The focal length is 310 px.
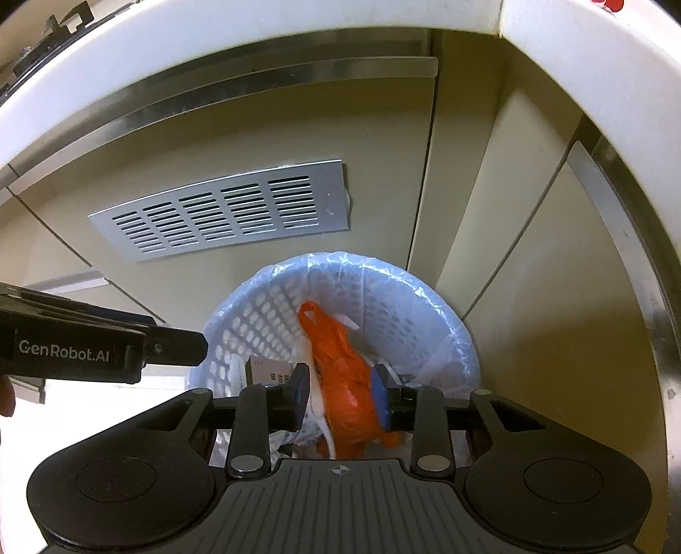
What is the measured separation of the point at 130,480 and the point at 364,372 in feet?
0.909

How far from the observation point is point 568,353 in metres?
0.129

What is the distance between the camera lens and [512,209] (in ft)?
0.577

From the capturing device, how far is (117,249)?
0.263m

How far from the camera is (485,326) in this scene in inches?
9.47

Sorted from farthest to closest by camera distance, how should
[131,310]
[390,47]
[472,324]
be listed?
[131,310] → [472,324] → [390,47]

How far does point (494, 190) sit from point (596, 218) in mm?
104

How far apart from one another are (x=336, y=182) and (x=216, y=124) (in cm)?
9.5

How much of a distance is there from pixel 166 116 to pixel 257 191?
3.57 inches

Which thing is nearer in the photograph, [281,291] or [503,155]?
[503,155]

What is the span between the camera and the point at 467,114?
0.555ft

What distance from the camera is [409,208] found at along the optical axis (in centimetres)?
25.2

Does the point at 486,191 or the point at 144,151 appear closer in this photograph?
the point at 144,151

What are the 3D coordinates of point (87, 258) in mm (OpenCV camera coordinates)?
(-271, -36, 269)

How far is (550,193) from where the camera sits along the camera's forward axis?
0.429 ft

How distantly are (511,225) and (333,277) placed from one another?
0.170 meters

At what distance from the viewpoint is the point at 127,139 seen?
0.162 m

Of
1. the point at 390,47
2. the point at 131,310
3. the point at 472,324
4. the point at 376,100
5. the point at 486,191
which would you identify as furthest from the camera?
the point at 131,310

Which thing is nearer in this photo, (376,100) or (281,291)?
(376,100)

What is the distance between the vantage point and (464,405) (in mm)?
83

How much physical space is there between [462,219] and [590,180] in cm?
17.0

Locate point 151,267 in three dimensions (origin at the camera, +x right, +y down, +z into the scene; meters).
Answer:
(-0.198, -0.026, 0.301)

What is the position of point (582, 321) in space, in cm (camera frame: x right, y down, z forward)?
(11.6, 1.4, 11.6)
